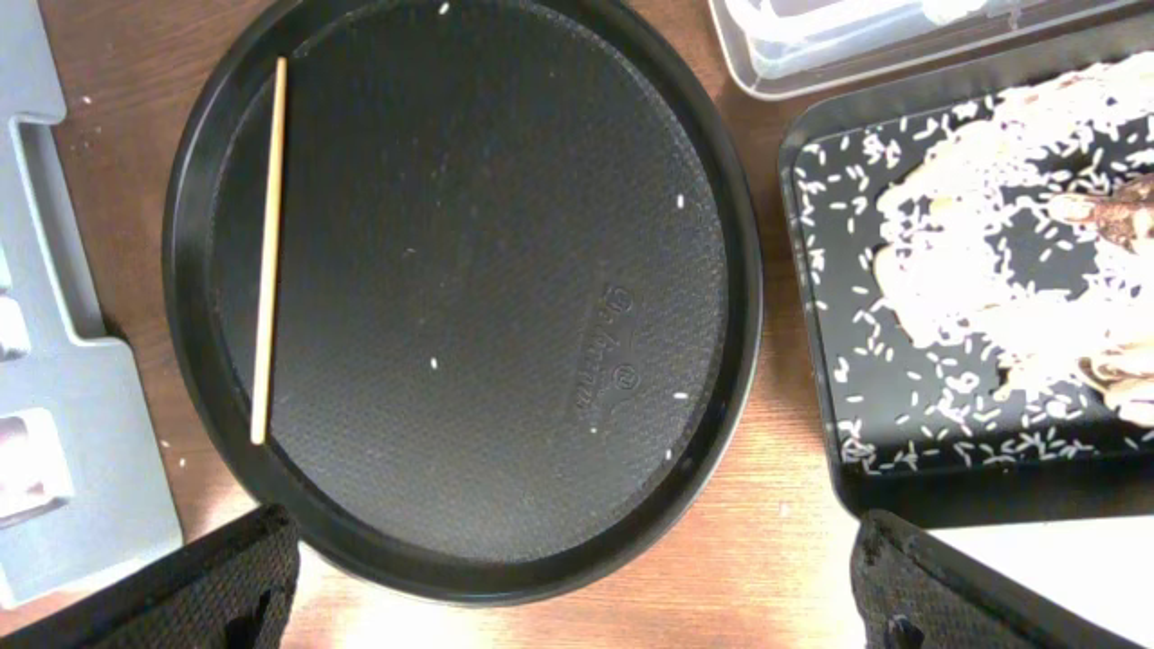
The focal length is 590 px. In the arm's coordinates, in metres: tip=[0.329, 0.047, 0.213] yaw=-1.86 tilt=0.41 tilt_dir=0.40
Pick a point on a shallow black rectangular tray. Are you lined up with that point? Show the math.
Shallow black rectangular tray: pixel (1091, 485)
Going straight down, the gripper lands at: (685, 344)
Gap right in the picture ≈ 0.173 m
Gap up in the picture ≈ -0.051 m
Picture right, in the arm's axes = (cos(yaw), sin(yaw)) = (cos(-1.86), sin(-1.86)) = (-0.285, -0.958)
Picture up, in the arm's axes = (-sin(yaw), cos(yaw)) = (0.958, -0.285)
Move = gap right * picture right + gap up * picture up = 0.173 * (-0.285, -0.958) + (-0.051) * (0.958, -0.285) = (-0.098, -0.151) m
Target = tip + move = (0.329, 0.047) + (-0.098, -0.151) = (0.231, -0.104) m
Distance to move = sqrt((-0.098)^2 + (-0.151)^2) = 0.180 m
Lined up (within 0.02 m)? 0.180 >= 0.02, so no
